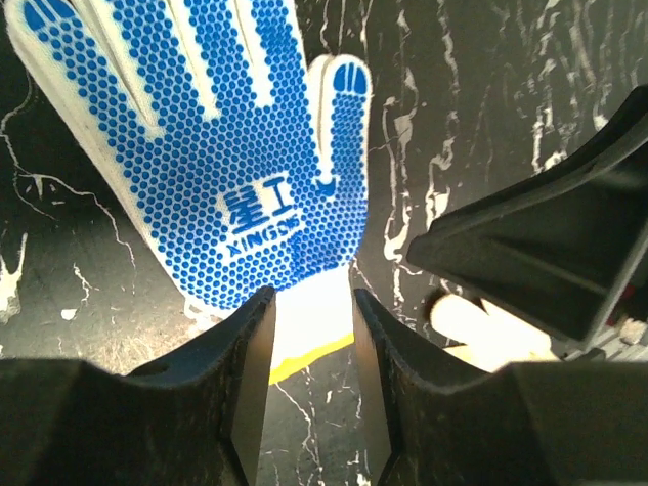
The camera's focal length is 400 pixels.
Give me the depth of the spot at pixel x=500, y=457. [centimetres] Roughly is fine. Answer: Looks like 3 centimetres.
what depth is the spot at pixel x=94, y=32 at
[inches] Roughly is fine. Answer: The spot at pixel x=94, y=32 sits about 6 inches away.
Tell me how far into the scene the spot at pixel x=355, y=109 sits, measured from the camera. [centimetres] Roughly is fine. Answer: Its depth is about 22 centimetres.
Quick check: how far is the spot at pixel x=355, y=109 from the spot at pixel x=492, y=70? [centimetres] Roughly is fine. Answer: Roughly 13 centimetres.
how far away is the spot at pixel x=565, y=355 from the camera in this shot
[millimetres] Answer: About 416 millimetres from the camera.
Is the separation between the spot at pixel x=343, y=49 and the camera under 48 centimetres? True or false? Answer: True
